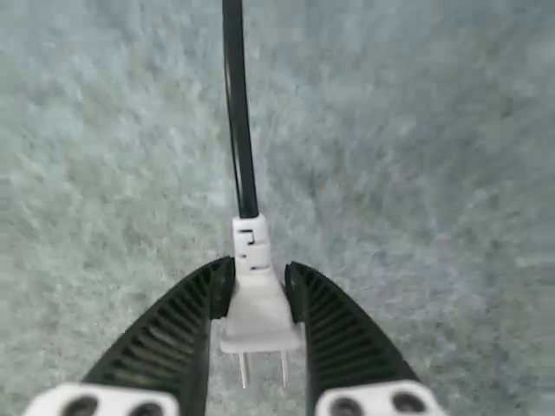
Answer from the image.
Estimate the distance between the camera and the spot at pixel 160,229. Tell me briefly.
0.179 m.
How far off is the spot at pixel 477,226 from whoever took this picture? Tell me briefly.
0.183 m.
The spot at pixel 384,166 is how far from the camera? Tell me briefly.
0.179 m.
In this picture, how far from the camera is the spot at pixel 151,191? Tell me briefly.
About 0.178 m.
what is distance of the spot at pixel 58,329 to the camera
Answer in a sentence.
It's 0.182 m away.
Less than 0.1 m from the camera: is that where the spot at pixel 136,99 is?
no
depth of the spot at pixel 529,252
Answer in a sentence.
It's about 0.185 m away.
